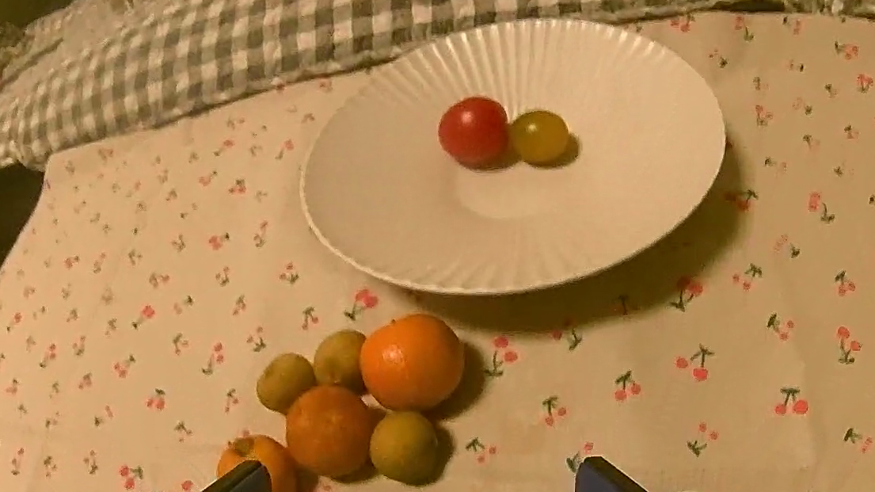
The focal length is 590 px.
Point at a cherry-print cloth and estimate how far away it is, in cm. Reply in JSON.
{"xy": [842, 331], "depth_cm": 20.7}
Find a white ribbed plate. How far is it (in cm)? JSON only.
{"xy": [388, 202], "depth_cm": 29.7}
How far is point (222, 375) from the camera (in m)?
0.290
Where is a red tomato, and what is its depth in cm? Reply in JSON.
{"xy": [472, 127], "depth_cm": 29.8}
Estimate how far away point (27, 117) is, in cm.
50.8
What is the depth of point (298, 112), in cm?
41.2
